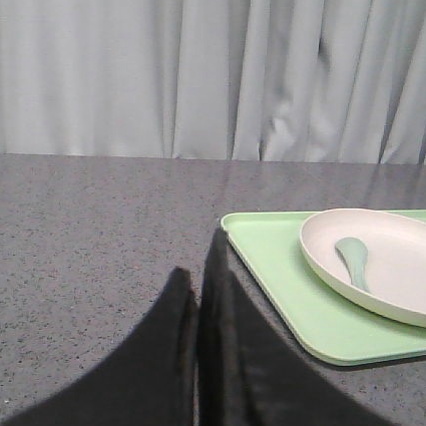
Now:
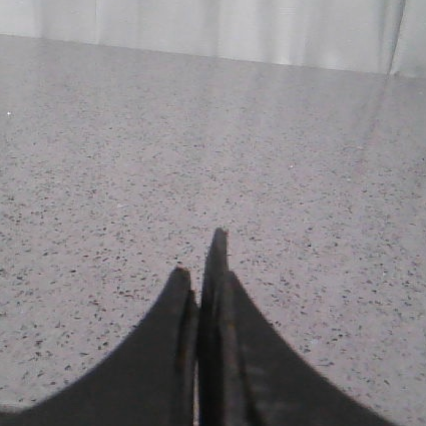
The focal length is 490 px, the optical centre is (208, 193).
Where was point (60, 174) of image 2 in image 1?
out of view
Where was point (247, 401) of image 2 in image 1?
on the gripper
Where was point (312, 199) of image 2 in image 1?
[90, 347]
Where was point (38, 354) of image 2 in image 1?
out of view
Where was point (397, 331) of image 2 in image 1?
out of view
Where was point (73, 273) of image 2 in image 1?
out of view
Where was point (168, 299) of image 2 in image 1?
on the gripper
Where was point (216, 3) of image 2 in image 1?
out of view
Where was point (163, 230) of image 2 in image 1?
out of view
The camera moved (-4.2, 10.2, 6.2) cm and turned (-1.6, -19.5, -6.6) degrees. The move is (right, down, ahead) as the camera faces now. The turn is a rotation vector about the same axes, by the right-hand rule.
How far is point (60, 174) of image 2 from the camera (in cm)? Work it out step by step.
In image 1: out of view, so can't triangulate
Depth by eye ≈ 34.3 cm
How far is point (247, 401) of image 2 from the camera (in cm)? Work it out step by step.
In image 1: it moves with the camera, so can't triangulate
Depth by eye ≈ 6.8 cm
